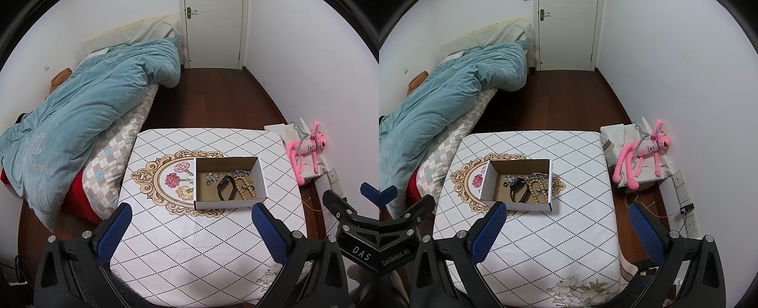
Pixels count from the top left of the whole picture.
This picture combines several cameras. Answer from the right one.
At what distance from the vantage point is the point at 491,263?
0.878 ft

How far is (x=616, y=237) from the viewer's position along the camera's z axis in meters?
0.33

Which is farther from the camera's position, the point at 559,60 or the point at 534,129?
the point at 559,60

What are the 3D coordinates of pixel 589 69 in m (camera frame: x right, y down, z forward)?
(0.355, -1.466, 2.003)

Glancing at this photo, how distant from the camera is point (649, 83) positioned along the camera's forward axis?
780mm

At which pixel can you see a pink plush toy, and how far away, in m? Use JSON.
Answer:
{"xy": [642, 152], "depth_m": 0.763}

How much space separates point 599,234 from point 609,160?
0.54m

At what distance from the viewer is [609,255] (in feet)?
0.98

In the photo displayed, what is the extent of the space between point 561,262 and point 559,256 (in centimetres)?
1.7

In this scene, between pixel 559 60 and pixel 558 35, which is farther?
pixel 559 60

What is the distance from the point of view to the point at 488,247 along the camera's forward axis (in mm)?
70

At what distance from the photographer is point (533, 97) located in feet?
4.83

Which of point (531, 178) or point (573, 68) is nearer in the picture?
point (531, 178)

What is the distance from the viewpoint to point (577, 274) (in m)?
0.27

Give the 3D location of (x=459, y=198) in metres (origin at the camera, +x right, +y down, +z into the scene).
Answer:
(-0.344, 0.120, 0.360)

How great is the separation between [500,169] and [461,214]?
0.635 feet

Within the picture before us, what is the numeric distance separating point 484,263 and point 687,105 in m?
1.00

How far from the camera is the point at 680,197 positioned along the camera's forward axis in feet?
1.95
